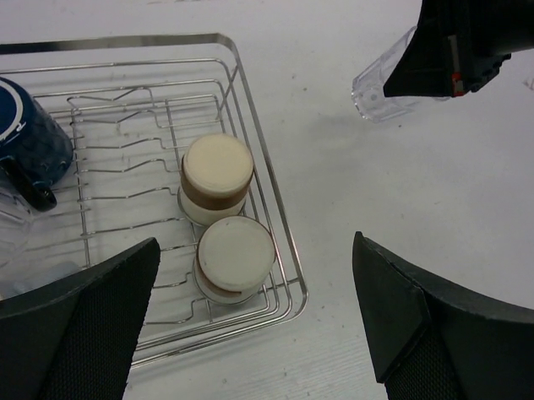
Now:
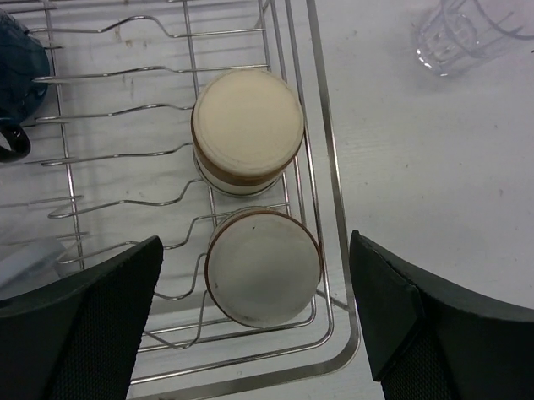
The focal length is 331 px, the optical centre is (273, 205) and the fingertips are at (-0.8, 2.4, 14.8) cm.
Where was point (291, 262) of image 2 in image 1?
[254, 244]
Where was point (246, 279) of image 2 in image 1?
[225, 257]
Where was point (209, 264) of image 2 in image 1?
[200, 251]
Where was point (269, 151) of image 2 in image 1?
[234, 177]
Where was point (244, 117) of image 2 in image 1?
[215, 159]
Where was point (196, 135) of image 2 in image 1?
[185, 171]
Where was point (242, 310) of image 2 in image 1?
[225, 279]
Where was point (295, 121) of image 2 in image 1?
[247, 160]
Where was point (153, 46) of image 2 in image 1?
[144, 136]
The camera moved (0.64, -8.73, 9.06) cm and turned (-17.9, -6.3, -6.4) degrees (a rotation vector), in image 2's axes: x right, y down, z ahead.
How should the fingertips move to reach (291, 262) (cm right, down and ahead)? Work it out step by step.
In image 1: (254, 244)
Lens distortion: small
Corrected for the turn = (254, 244) rotated by (17.9, 6.3, 6.4) degrees = (292, 139)
Disparity in y = 139 - 262 = -123 px
Pixels from centre = 139 - 205 = -66 px
Depth = (focal length * move down - pixels from centre * move ahead) / disparity = (331 * (-8.73) - (-66) * 9.06) / (-123) = (-2889.63 - (-597.96)) / (-123) = -2291.67 / (-123) = 18.6 cm
Right of the camera = (x - centre x) * depth / focal length = (291 - 273) * 18.6 / 331 = 1.0 cm
Down from the camera = (y - centre y) * depth / focal length = (262 - 205) * 18.6 / 331 = 3.2 cm
Offset = (right, down, depth) - fingertips = (1.0, 3.2, 18.6) - (-0.8, 2.4, 14.8) = (1.8, 0.8, 3.8) cm
Between the fingers? no
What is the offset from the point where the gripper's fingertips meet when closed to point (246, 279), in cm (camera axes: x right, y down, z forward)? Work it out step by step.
In image 1: (225, 257)
Lens distortion: small
Corrected for the turn = (225, 257) rotated by (17.9, 6.3, 6.4) degrees = (262, 149)
Disparity in y = 149 - 279 = -130 px
Pixels from centre = 149 - 205 = -56 px
Depth = (focal length * move down - pixels from centre * move ahead) / disparity = (331 * (-8.73) - (-56) * 9.06) / (-130) = (-2889.63 - (-507.36)) / (-130) = -2382.27 / (-130) = 18.3 cm
Right of the camera = (x - centre x) * depth / focal length = (246 - 273) * 18.3 / 331 = -1.5 cm
Down from the camera = (y - centre y) * depth / focal length = (279 - 205) * 18.3 / 331 = 4.1 cm
Offset = (right, down, depth) - fingertips = (-1.5, 4.1, 18.3) - (-0.8, 2.4, 14.8) = (-0.7, 1.7, 3.5) cm
Between the fingers? no
